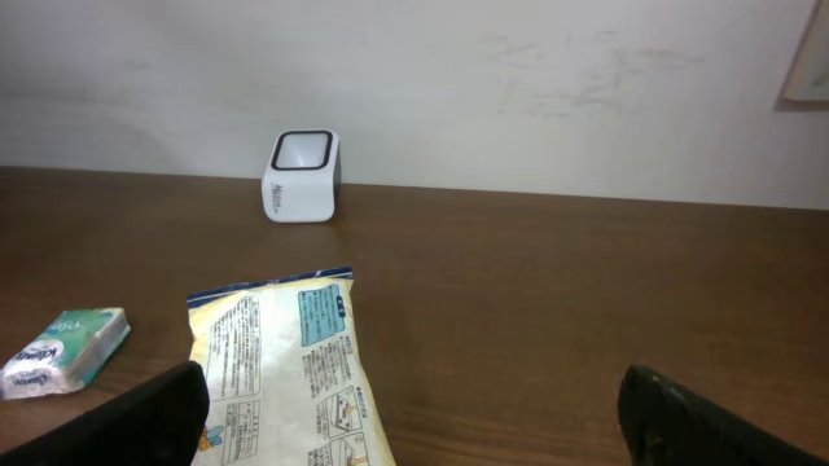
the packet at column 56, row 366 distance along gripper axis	14.8 cm.
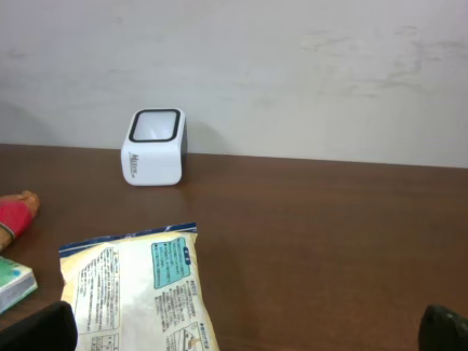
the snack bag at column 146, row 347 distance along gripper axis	11.2 cm.
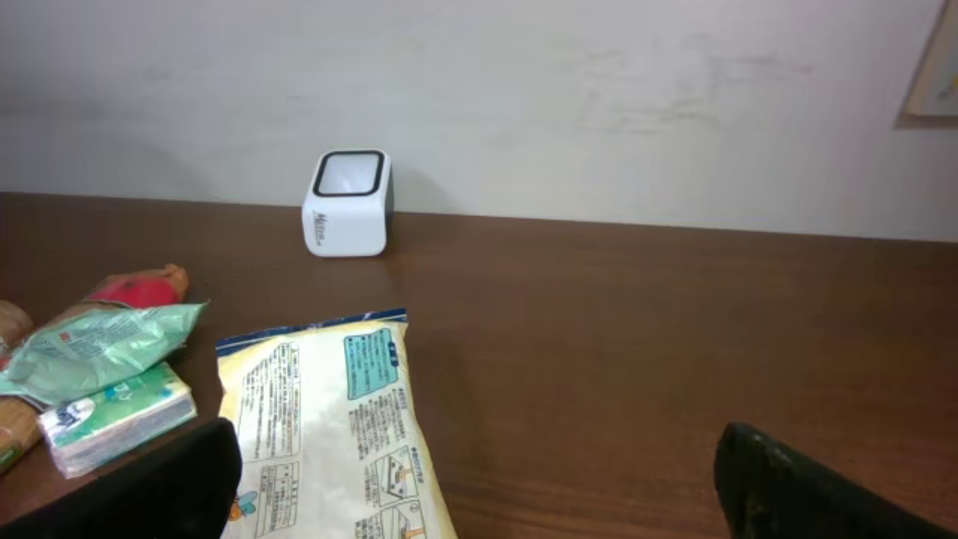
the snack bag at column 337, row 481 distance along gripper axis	11.2 cm.
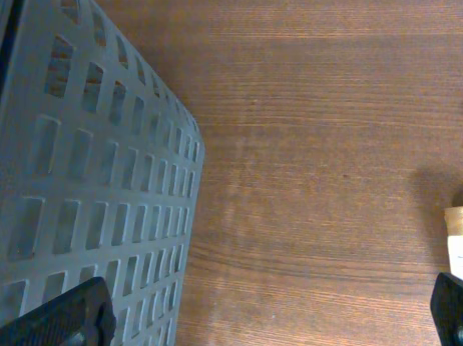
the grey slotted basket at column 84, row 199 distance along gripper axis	8.0 cm.
